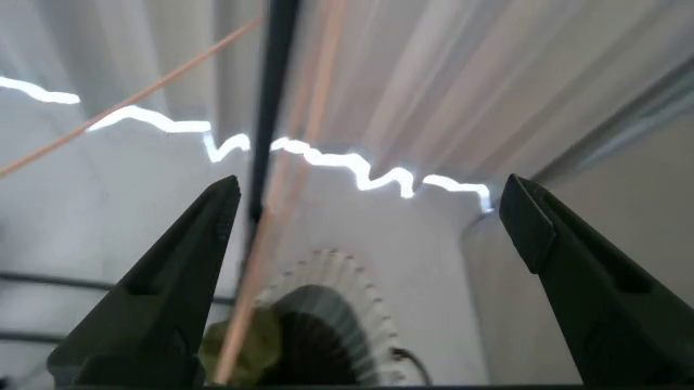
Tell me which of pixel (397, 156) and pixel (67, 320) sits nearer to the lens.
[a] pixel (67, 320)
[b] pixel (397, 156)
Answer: a
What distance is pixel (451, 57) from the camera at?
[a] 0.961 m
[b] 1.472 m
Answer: a
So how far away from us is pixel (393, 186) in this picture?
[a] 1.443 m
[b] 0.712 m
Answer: a
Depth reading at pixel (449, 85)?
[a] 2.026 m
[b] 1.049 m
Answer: b
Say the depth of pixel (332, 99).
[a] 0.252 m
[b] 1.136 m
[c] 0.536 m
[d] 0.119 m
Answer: b
